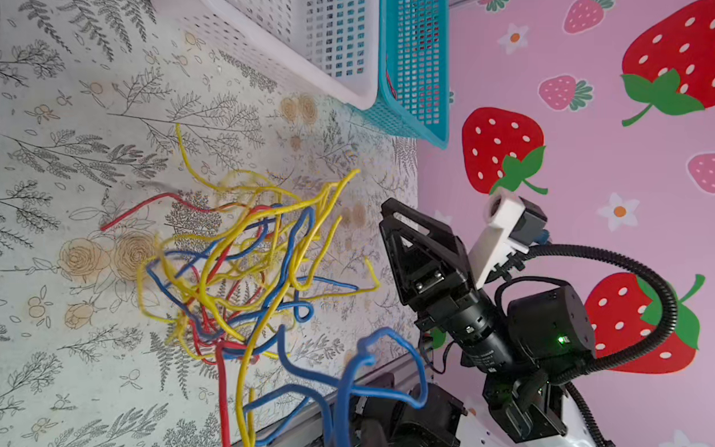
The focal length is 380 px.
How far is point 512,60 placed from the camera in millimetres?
805

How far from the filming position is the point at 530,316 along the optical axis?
363 mm

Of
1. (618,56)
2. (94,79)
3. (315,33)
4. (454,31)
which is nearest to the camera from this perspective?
(94,79)

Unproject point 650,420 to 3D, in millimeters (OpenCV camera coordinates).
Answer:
(500, 315, 653)

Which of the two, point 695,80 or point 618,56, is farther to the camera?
point 618,56

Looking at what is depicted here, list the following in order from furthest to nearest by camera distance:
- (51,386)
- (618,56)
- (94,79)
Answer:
(618,56), (94,79), (51,386)

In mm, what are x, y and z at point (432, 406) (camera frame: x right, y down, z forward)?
(101, 232, 521)

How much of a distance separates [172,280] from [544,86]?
0.753 metres

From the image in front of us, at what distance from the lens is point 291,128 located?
0.489 m

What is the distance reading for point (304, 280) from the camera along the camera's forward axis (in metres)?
0.488

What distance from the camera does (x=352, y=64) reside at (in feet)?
1.542

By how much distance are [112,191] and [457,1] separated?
83.1cm

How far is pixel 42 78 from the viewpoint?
269 millimetres

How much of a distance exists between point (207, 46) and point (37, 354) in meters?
0.287

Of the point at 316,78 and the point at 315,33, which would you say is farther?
the point at 315,33

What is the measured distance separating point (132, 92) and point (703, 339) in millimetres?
854

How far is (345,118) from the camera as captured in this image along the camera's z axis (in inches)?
23.50

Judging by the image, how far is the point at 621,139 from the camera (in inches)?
27.30

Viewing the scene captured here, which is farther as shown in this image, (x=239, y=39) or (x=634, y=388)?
(x=634, y=388)

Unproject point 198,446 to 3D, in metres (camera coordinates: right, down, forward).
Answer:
(-0.150, 0.196, 0.362)

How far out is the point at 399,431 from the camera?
52.1 cm

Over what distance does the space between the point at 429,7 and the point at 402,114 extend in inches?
12.89

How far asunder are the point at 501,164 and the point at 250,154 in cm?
56.7
